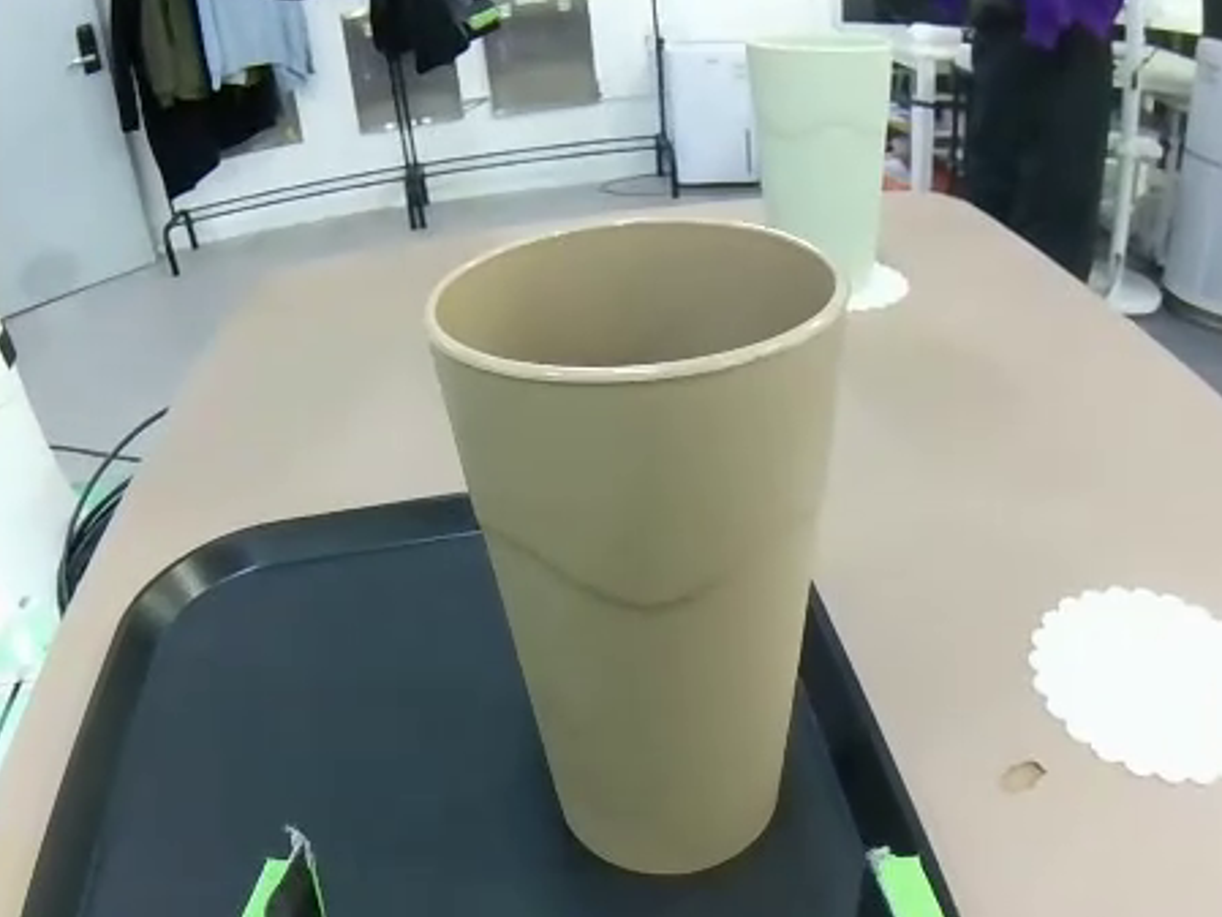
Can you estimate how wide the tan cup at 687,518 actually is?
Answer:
7.0 centimeters
